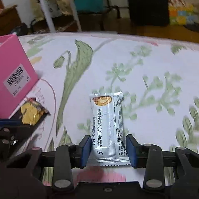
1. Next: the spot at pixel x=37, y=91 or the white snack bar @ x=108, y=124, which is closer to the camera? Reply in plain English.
Comparing the spot at pixel x=37, y=91 with the white snack bar @ x=108, y=124, the nearer to the camera is the white snack bar @ x=108, y=124.
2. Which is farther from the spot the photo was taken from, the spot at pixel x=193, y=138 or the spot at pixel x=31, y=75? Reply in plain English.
Out of the spot at pixel x=193, y=138 and the spot at pixel x=31, y=75, the one further from the camera is the spot at pixel x=31, y=75.
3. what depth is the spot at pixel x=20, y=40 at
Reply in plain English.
Along the camera's viewing axis, the spot at pixel x=20, y=40 is 51.3 centimeters out.
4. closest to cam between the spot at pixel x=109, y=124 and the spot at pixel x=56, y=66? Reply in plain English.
Looking at the spot at pixel x=109, y=124 and the spot at pixel x=56, y=66, the camera sits closer to the spot at pixel x=109, y=124.
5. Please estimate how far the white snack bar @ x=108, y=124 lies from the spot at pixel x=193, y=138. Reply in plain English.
The white snack bar @ x=108, y=124 and the spot at pixel x=193, y=138 sit about 10.4 centimeters from each other.
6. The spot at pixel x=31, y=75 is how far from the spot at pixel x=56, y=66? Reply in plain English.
The spot at pixel x=31, y=75 lies at a distance from the spot at pixel x=56, y=66 of about 5.9 centimeters.
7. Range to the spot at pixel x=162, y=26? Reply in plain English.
The scene depth at the spot at pixel x=162, y=26 is 126.3 centimeters.
